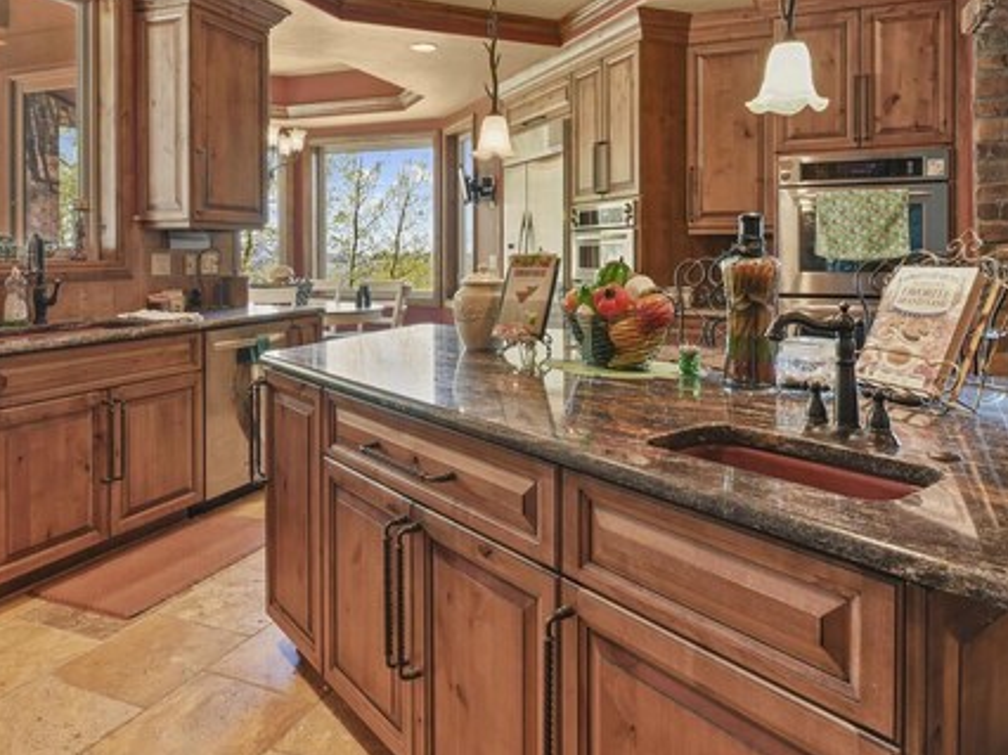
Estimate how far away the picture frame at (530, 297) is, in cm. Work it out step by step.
Endpoints: (536, 252), (519, 341)
Actual size ≈ 24.2 cm
Size in pixels = √((536 − 519)² + (341 − 252)²) = 91 px
Focal length ≈ 790 px
Distance = focal length × actual size ÷ size in pixels = 790 × 24.2 ÷ 91 = 210.1 cm
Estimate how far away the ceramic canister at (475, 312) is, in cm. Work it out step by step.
Endpoints: (482, 271), (469, 352)
Actual size ≈ 22.2 cm
Size in pixels = √((482 − 469)² + (352 − 271)²) = 82 px
Distance = focal length × actual size ÷ size in pixels = 790 × 22.2 ÷ 82 = 213.9 cm
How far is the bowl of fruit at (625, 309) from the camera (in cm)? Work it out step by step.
Endpoints: (564, 312), (674, 312)
Actual size ≈ 25.3 cm
Size in pixels = 674 − 564 = 110 px
Distance = focal length × actual size ÷ size in pixels = 790 × 25.3 ÷ 110 = 181.7 cm
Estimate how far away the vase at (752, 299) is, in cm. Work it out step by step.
Endpoints: (748, 212), (748, 388)
Actual size ≈ 35.4 cm
Size in pixels = 388 − 212 = 176 px
Distance = focal length × actual size ÷ size in pixels = 790 × 35.4 ÷ 176 = 158.9 cm
